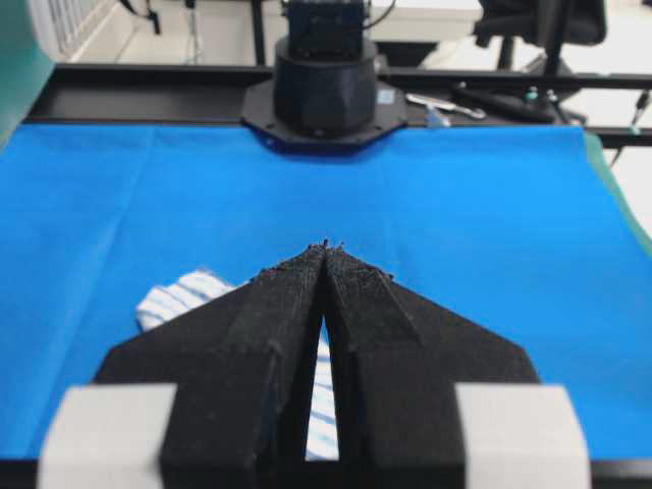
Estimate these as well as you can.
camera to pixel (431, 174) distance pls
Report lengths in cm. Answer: 72.9
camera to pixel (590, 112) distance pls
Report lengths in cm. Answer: 97.9
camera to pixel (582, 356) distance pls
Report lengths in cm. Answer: 9.4
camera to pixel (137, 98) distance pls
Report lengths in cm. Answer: 90.5
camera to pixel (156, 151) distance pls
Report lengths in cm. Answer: 76.3
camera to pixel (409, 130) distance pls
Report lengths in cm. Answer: 80.1
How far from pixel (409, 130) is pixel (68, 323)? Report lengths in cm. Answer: 72.8
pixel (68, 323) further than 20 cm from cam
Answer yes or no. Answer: No
